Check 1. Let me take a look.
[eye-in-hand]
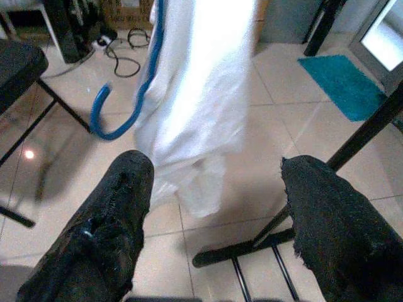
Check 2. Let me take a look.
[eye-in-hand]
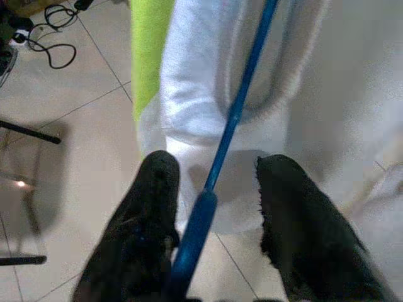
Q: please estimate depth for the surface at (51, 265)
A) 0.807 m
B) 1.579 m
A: A)
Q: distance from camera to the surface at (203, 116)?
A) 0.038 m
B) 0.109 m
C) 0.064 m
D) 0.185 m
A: B)
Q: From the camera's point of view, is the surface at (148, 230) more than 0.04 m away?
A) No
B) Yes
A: B)
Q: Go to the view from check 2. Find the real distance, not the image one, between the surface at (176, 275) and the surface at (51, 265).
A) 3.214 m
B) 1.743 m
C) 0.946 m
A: C)
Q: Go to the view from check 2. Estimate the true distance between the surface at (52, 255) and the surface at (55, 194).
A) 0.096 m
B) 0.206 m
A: B)
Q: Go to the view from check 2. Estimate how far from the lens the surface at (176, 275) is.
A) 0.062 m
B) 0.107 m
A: A)
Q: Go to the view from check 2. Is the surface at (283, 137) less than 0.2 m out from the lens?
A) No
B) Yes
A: B)
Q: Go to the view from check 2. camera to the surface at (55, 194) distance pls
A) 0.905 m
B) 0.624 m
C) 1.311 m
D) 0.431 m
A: A)
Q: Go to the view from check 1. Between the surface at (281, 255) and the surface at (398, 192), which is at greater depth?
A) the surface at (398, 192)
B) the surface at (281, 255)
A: A)
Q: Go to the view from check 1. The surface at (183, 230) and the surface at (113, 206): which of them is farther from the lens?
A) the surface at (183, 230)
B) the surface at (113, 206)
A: A)
